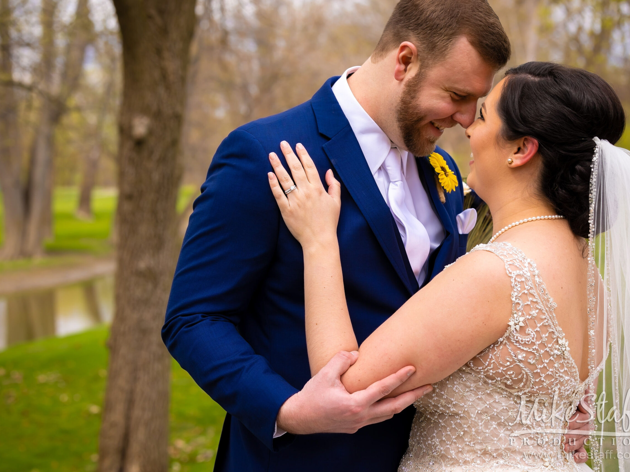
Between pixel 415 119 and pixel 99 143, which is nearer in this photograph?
pixel 415 119

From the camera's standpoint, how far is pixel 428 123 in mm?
2243

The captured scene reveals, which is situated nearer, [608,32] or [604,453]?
[604,453]

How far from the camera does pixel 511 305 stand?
1.86 meters

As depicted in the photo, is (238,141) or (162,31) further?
(162,31)

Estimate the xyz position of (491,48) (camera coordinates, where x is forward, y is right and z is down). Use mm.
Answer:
(2090, 631, -673)

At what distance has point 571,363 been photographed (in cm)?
199

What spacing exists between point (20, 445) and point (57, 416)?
0.86 m

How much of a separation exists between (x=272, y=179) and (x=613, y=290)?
130 cm

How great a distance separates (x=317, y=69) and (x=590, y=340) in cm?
1346

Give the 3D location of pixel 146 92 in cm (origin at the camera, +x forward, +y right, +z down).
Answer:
(411, -119, -101)

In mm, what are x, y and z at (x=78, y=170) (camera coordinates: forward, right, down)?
(44886, -18222, -5075)

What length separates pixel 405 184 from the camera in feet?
7.59

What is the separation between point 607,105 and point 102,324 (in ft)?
41.5

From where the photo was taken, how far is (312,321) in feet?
6.13

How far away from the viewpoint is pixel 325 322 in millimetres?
1854

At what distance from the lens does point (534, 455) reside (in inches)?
82.2

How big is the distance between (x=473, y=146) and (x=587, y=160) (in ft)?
1.27

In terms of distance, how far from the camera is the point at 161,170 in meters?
4.33

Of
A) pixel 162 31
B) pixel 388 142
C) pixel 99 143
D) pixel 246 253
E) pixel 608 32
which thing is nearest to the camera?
pixel 246 253

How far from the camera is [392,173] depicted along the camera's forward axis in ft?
7.46

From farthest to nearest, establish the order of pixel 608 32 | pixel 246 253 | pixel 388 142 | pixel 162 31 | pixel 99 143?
pixel 99 143
pixel 608 32
pixel 162 31
pixel 388 142
pixel 246 253

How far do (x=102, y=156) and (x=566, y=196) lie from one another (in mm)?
34107
